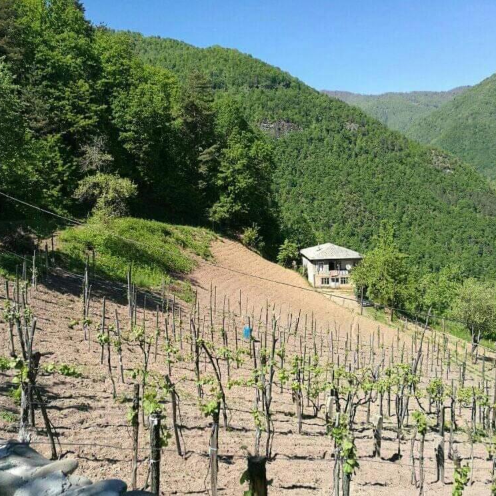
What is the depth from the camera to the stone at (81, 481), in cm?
336.3
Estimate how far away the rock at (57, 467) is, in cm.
351.6
